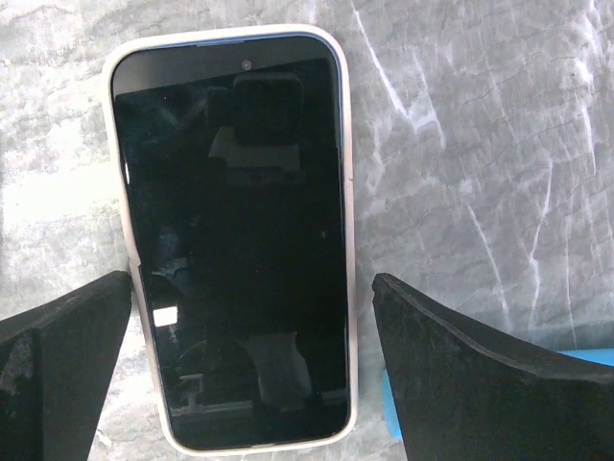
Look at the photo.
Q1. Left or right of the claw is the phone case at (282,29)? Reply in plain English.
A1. With the gripper as reference, the phone case at (282,29) sits to the right.

